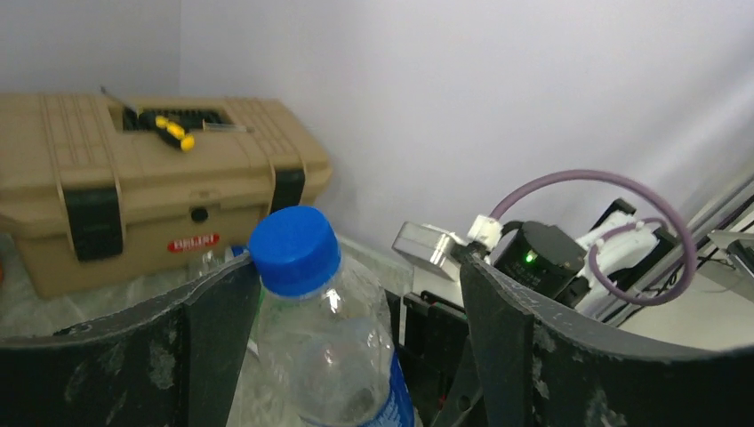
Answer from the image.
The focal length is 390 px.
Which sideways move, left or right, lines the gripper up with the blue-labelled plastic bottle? left
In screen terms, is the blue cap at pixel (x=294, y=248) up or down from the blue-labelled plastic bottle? up
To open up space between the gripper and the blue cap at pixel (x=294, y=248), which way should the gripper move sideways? right
